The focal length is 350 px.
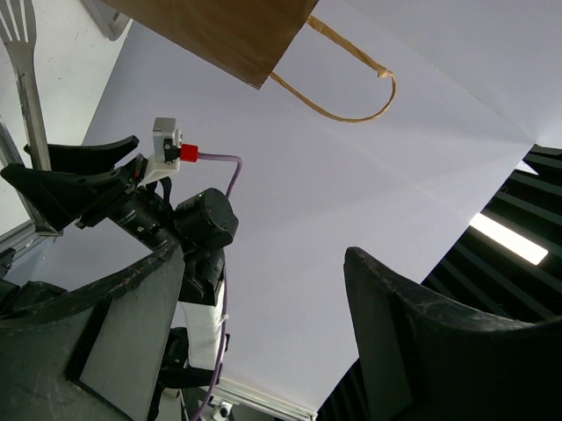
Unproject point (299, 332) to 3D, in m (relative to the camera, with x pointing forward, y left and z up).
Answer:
(0.985, -0.071, -0.339)

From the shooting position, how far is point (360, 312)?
0.402ft

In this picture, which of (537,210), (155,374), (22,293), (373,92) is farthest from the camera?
(537,210)

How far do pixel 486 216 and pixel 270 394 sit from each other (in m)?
2.042

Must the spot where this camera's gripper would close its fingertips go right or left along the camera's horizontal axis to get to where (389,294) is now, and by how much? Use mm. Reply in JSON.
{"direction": "right", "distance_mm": 36}

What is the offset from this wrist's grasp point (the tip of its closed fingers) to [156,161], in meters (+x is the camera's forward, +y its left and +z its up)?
(0.239, 0.127, 0.076)

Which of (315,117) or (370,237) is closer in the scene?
(315,117)

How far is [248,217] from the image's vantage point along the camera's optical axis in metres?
0.867

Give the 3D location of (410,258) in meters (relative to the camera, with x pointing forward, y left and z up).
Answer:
(0.936, -0.371, -0.120)

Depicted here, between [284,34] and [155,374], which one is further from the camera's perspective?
[284,34]

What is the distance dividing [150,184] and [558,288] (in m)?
2.036

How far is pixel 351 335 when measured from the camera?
999 mm

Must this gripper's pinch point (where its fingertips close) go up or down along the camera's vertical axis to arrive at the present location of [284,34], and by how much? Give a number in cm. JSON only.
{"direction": "up", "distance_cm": 11.4}

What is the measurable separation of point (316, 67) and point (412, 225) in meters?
0.470

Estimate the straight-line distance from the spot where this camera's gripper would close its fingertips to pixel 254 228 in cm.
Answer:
73.1

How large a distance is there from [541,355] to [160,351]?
0.362 ft

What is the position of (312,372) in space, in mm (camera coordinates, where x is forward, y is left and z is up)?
(1033, -115, -475)

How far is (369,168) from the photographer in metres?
0.852

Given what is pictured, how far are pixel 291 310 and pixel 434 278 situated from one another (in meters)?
1.891

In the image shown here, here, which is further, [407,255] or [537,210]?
[537,210]

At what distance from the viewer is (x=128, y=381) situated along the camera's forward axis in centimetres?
9.4

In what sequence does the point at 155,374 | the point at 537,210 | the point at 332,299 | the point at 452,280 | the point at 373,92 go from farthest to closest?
the point at 452,280
the point at 537,210
the point at 332,299
the point at 373,92
the point at 155,374

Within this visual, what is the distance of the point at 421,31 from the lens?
68.1cm

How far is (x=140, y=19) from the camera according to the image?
253 mm

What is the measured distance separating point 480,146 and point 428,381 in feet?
3.108

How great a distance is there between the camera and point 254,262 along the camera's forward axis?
90.9cm

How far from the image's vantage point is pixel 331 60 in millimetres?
771
